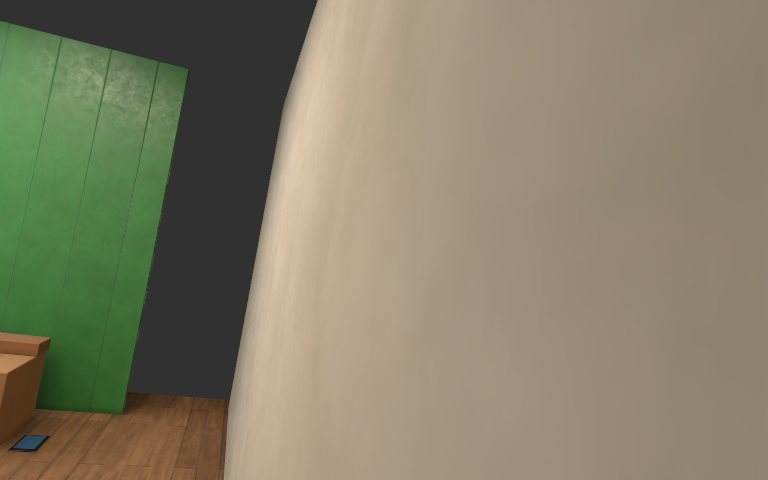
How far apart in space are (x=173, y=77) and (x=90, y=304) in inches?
65.48

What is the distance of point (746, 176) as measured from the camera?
0.509 ft

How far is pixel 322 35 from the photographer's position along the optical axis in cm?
169.7

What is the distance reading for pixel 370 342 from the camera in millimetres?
513

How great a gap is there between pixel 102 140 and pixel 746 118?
383.3cm

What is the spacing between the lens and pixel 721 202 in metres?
0.162

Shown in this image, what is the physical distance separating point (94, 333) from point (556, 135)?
3.753 meters

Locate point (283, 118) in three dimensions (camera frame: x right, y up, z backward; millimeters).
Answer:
(-725, 877, -3558)

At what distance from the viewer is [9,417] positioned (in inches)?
106.99

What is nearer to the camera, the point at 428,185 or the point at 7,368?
the point at 428,185

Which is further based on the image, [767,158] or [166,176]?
[166,176]

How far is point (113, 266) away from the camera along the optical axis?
132.43 inches

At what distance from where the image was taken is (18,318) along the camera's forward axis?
3.206 metres

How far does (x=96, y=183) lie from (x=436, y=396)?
3626 millimetres

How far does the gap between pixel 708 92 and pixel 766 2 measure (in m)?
0.030

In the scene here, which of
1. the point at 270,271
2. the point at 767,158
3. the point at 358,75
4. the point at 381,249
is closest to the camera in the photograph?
the point at 767,158

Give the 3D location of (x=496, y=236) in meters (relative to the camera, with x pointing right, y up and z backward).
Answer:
(0.068, 0.002, -0.300)

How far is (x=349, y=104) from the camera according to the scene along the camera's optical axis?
0.904 m

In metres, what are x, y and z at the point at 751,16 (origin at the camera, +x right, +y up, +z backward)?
(0.122, 0.074, -0.163)

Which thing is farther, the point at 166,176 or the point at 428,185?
the point at 166,176

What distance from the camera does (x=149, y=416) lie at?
342.9cm

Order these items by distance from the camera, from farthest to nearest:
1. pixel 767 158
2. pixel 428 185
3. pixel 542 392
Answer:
pixel 428 185 → pixel 542 392 → pixel 767 158

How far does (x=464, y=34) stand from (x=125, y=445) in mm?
3282
